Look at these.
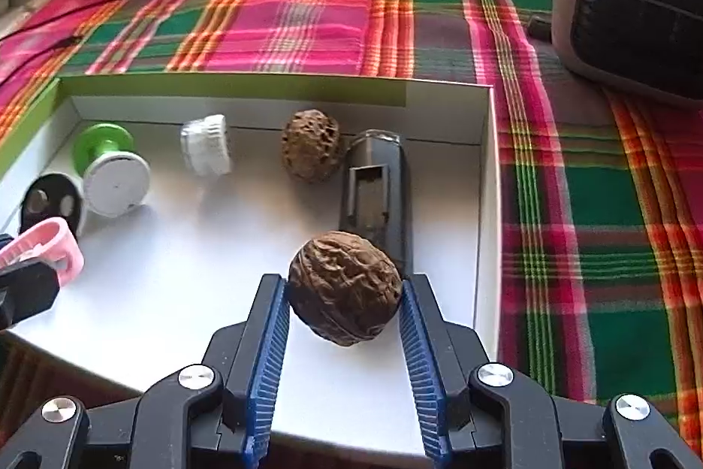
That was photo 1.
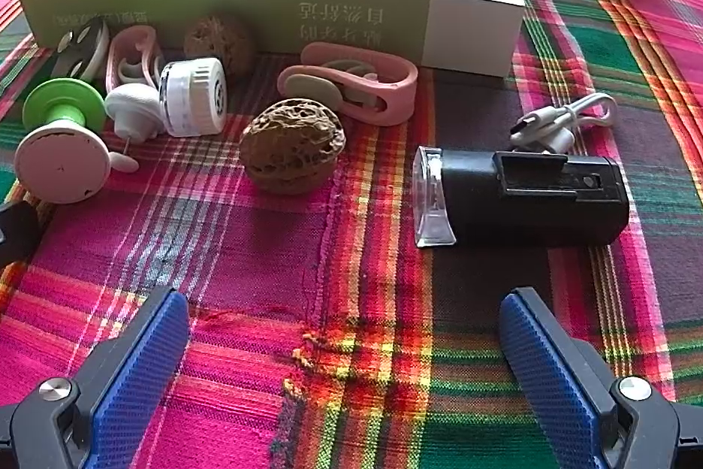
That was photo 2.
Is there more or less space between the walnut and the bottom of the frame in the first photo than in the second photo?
Less
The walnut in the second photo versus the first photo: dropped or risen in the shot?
Risen
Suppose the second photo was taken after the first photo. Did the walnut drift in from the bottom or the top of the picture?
The bottom
